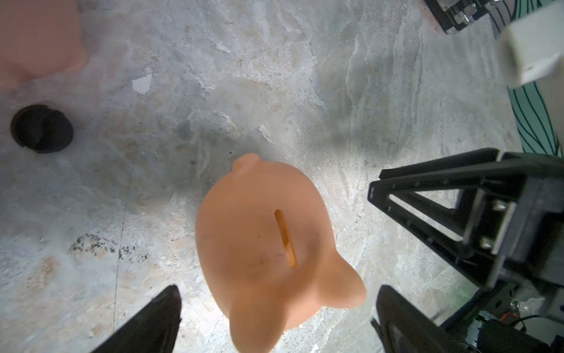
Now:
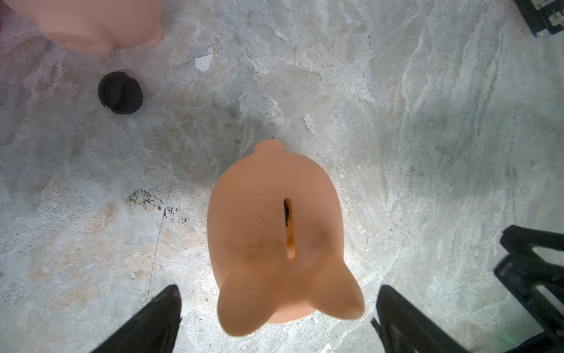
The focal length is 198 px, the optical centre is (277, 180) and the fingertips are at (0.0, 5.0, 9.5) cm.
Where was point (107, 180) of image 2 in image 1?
[40, 232]
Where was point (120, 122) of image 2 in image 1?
[48, 162]
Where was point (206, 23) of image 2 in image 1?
[139, 41]
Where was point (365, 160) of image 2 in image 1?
[324, 161]
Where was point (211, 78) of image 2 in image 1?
[153, 99]
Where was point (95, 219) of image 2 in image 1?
[30, 280]
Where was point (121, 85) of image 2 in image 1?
[42, 120]
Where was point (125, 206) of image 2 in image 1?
[68, 257]
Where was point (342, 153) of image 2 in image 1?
[302, 157]
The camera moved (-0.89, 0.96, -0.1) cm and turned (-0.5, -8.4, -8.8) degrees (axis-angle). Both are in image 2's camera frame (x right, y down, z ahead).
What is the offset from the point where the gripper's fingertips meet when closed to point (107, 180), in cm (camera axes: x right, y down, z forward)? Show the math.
Match in image 1: (40, 232)
Lens distortion: small, but non-square pixels can throw off triangulation
Depth by eye ~ 18.9 cm
Right of the camera = (x - centre x) * depth / focal length = (107 - 277) * 18.9 / 198 = -16.2 cm
Down from the camera = (y - centre y) * depth / focal length = (180 - 180) * 18.9 / 198 = 0.0 cm
Offset = (right, down, depth) - fingertips = (-16.2, 0.0, 18.9) - (0.0, 5.0, 9.5) = (-16.2, -5.0, 9.4) cm
Would the fingertips close on that exact spot? no
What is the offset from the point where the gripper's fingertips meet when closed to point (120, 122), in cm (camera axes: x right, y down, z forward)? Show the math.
Match in image 1: (48, 162)
Lens distortion: small, but non-square pixels can throw off triangulation
Depth by eye ~ 19.0 cm
Right of the camera ~ -15.1 cm
Down from the camera ~ -5.2 cm
Offset = (right, down, depth) - fingertips = (-15.1, -5.2, 19.0) - (0.0, 5.0, 9.5) = (-15.1, -10.2, 9.5) cm
Would the fingertips close on that exact spot? no
